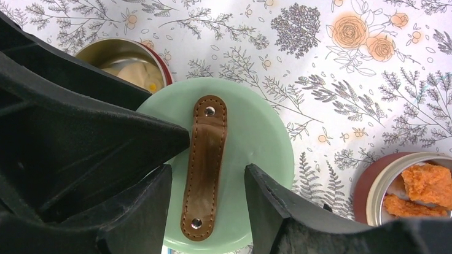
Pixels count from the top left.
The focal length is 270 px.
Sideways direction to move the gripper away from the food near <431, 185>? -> Left
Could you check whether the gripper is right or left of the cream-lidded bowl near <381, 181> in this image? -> Left
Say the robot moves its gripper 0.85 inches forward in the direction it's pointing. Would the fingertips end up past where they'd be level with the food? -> No
